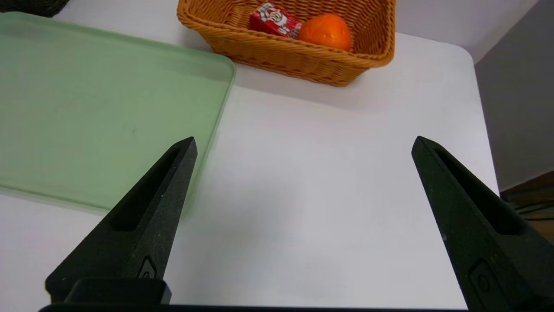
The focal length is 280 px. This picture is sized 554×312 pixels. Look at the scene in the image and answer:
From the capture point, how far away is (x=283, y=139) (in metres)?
0.394

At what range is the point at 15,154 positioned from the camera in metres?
0.342

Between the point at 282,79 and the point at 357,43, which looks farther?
the point at 357,43

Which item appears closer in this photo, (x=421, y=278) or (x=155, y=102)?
(x=421, y=278)

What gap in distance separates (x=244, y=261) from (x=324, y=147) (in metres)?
0.184

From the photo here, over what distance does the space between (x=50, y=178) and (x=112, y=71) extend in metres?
0.175

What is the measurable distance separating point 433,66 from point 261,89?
1.038 ft

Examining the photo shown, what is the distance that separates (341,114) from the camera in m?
0.426

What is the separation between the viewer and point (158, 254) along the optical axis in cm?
8.1

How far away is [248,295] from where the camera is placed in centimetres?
30.0

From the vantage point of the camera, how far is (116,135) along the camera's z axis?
1.206 ft

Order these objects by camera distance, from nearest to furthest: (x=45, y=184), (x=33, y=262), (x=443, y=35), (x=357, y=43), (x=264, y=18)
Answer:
(x=33, y=262), (x=45, y=184), (x=264, y=18), (x=357, y=43), (x=443, y=35)

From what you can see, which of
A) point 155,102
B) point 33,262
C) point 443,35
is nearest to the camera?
point 33,262

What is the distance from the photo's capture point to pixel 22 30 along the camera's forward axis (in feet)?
1.414

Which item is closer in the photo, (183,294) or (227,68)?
(183,294)

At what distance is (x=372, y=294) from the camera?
12.33 inches

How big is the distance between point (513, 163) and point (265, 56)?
804mm

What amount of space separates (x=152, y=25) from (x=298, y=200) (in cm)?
38.0

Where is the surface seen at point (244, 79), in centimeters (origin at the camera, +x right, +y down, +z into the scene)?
(-5.4, -12.2, 43.7)

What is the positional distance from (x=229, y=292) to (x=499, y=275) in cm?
28.1

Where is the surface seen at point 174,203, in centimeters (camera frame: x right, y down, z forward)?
(-3.5, 1.5, 9.4)

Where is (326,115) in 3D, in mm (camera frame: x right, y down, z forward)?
(71, -63, 422)

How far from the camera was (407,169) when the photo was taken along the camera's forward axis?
394mm
